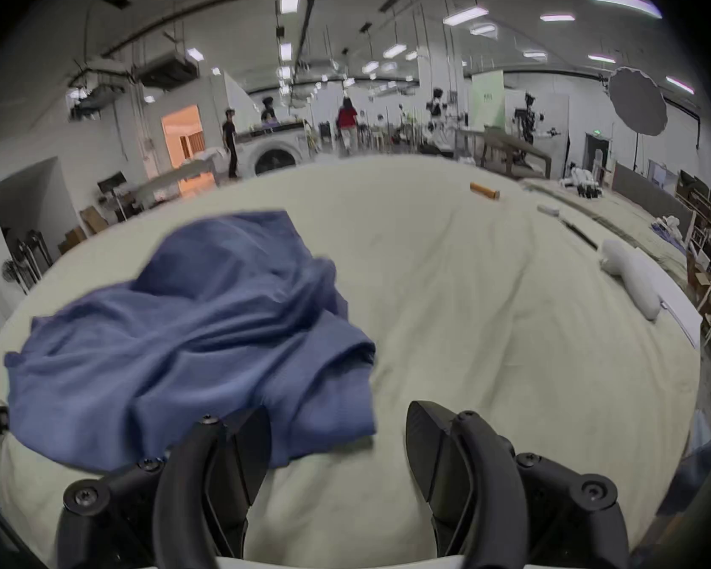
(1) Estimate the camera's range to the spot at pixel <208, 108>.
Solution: The spot at pixel <208, 108> sits about 448cm away.
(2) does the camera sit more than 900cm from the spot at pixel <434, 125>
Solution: No
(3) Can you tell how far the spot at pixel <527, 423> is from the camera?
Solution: Maybe 10cm.
